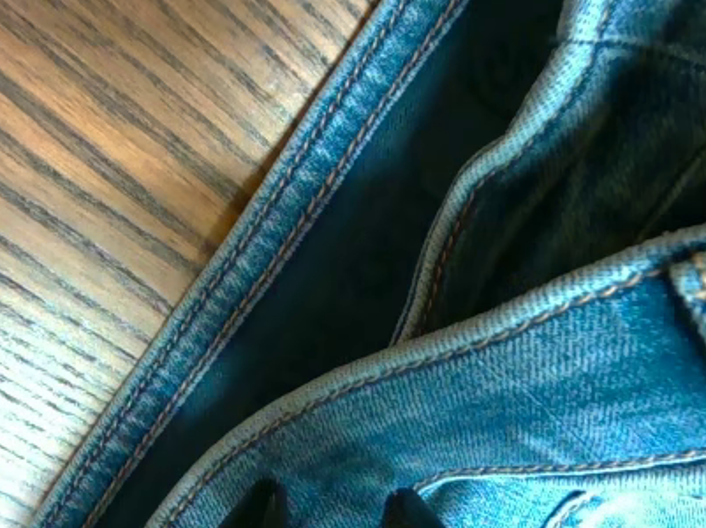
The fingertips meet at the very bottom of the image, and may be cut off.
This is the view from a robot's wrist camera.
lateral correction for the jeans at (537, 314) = Right
